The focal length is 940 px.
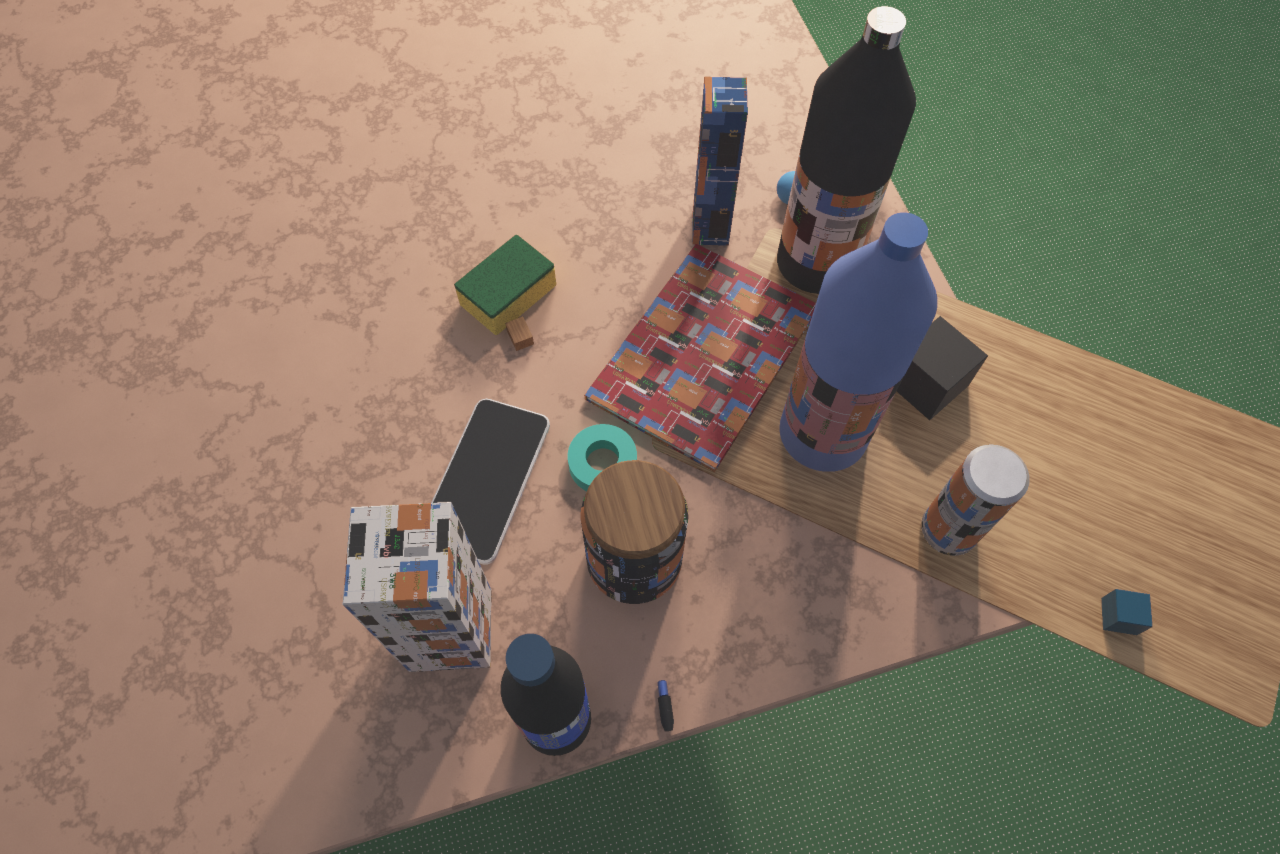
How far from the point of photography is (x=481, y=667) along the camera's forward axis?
2.687 ft

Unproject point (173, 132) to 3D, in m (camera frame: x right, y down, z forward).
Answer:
(-0.543, -0.343, 1.095)

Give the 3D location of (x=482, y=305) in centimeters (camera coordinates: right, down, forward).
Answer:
(-15.8, -12.2, 94.5)

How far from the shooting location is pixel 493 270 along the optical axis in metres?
0.96

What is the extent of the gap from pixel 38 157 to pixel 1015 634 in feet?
5.54

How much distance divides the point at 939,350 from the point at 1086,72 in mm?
1912

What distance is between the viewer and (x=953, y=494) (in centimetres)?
78.8

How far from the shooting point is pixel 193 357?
3.149 ft

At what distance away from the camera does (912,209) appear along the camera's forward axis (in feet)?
7.19

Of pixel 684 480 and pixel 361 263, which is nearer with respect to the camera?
pixel 684 480

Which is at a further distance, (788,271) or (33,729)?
(788,271)

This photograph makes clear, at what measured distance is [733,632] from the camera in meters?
0.84

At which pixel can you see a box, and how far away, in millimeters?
(719,158), 906 millimeters

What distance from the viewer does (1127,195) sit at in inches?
87.21

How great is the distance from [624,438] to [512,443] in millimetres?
109

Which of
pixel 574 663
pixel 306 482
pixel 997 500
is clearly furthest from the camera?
pixel 306 482

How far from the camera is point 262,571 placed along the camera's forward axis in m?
0.86

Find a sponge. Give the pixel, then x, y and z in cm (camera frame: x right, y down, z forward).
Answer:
(506,284), at (-13.6, -14.5, 95.7)

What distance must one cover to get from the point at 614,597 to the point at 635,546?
121 mm
